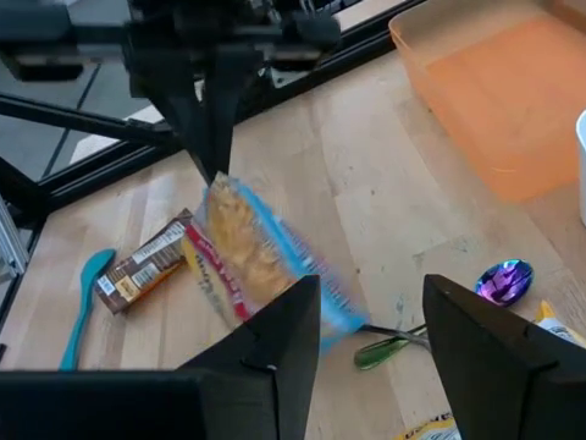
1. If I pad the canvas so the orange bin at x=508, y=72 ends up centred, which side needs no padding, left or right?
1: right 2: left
2
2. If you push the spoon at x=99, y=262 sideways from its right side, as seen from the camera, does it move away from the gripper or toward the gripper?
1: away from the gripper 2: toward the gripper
1
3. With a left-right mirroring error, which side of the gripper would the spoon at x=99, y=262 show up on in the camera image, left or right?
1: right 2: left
1
